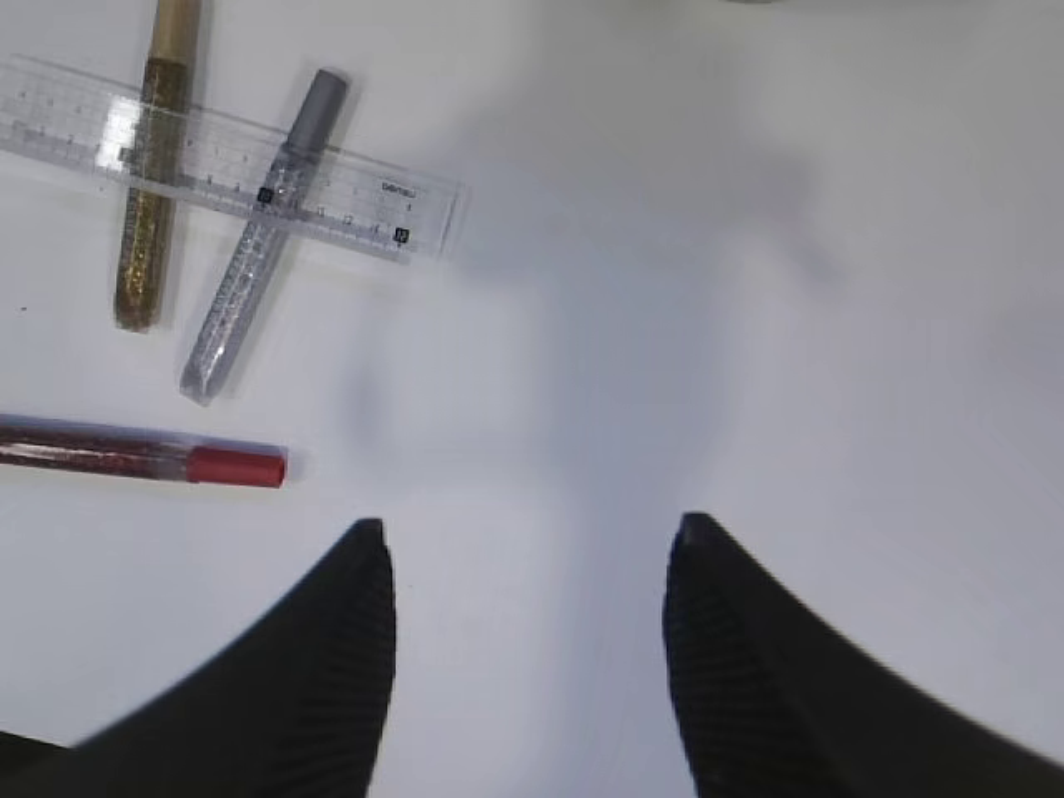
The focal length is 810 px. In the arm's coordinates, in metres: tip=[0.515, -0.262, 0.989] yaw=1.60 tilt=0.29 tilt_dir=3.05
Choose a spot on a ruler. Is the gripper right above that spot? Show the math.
Ruler: pixel (64, 117)
Where the gripper would land: (500, 363)
Gap right in the picture ~ -0.158 m
Gap up in the picture ~ 0.093 m
Picture right, in the arm's axes = (cos(yaw), sin(yaw)) = (cos(1.60), sin(1.60)) = (-0.029, 1.000)
Picture up, in the arm's axes = (-sin(yaw), cos(yaw)) = (-1.000, -0.029)
Move = gap right * picture right + gap up * picture up = -0.158 * (-0.029, 1.000) + 0.093 * (-1.000, -0.029) = (-0.088, -0.161) m
Target = tip + move = (0.515, -0.262) + (-0.088, -0.161) = (0.427, -0.423) m
Distance to move = sqrt((-0.088)**2 + (-0.161)**2) = 0.183 m
Lined up (within 0.02 m)? 0.183 >= 0.02, so no
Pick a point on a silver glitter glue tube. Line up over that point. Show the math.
Silver glitter glue tube: pixel (293, 170)
Where the gripper would land: (500, 363)
Gap right in the picture ~ -0.075 m
Gap up in the picture ~ 0.073 m
Picture right, in the arm's axes = (cos(yaw), sin(yaw)) = (cos(1.60), sin(1.60)) = (-0.029, 1.000)
Picture up, in the arm's axes = (-sin(yaw), cos(yaw)) = (-1.000, -0.029)
Move = gap right * picture right + gap up * picture up = -0.075 * (-0.029, 1.000) + 0.073 * (-1.000, -0.029) = (-0.071, -0.077) m
Target = tip + move = (0.515, -0.262) + (-0.071, -0.077) = (0.444, -0.339) m
Distance to move = sqrt((-0.071)**2 + (-0.077)**2) = 0.105 m
Lined up before moving (within 0.02 m)? 0.105 >= 0.02, so no
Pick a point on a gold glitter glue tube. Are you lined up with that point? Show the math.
Gold glitter glue tube: pixel (168, 70)
Where the gripper would land: (500, 363)
Gap right in the picture ~ -0.118 m
Gap up in the picture ~ 0.108 m
Picture right, in the arm's axes = (cos(yaw), sin(yaw)) = (cos(1.60), sin(1.60)) = (-0.029, 1.000)
Picture up, in the arm's axes = (-sin(yaw), cos(yaw)) = (-1.000, -0.029)
Move = gap right * picture right + gap up * picture up = -0.118 * (-0.029, 1.000) + 0.108 * (-1.000, -0.029) = (-0.105, -0.121) m
Target = tip + move = (0.515, -0.262) + (-0.105, -0.121) = (0.410, -0.383) m
Distance to move = sqrt((-0.105)**2 + (-0.121)**2) = 0.160 m
Lined up (within 0.02 m)? 0.160 >= 0.02, so no
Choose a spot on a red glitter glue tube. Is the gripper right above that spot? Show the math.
Red glitter glue tube: pixel (39, 444)
Where the gripper would land: (500, 363)
Gap right in the picture ~ -0.169 m
Gap up in the picture ~ -0.026 m
Picture right, in the arm's axes = (cos(yaw), sin(yaw)) = (cos(1.60), sin(1.60)) = (-0.029, 1.000)
Picture up, in the arm's axes = (-sin(yaw), cos(yaw)) = (-1.000, -0.029)
Move = gap right * picture right + gap up * picture up = -0.169 * (-0.029, 1.000) + (-0.026) * (-1.000, -0.029) = (0.031, -0.168) m
Target = tip + move = (0.515, -0.262) + (0.031, -0.168) = (0.546, -0.430) m
Distance to move = sqrt(0.031**2 + (-0.168)**2) = 0.171 m
Lined up (within 0.02 m)? 0.171 >= 0.02, so no
